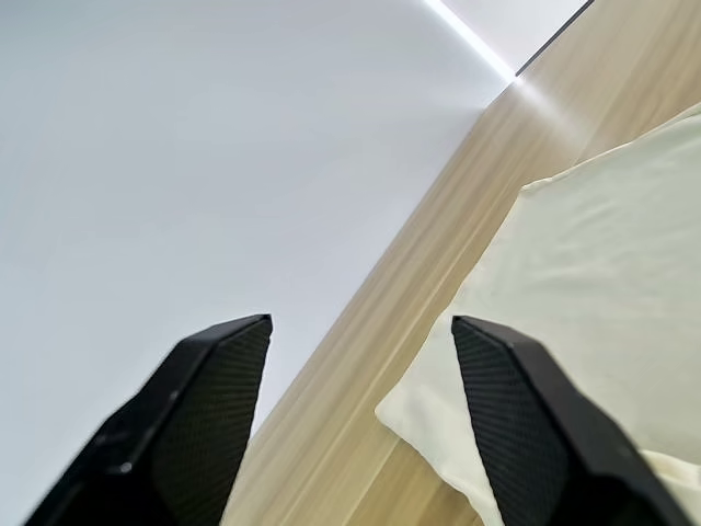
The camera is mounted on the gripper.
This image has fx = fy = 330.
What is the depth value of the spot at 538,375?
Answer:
Looks like 6.3 cm.
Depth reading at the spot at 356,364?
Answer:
Maybe 46.9 cm.
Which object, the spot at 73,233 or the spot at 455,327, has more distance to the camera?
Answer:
The farther one is the spot at 73,233.
